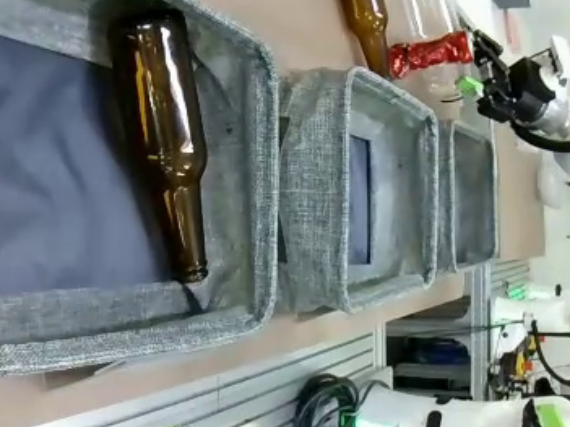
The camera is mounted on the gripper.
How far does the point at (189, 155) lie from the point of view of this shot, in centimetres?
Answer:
40.5
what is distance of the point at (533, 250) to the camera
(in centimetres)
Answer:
248.9
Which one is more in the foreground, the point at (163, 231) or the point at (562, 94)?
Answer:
point at (163, 231)
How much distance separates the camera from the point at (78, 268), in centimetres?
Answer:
37.0
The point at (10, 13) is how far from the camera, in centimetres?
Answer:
32.3
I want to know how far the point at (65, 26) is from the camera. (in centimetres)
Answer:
36.1
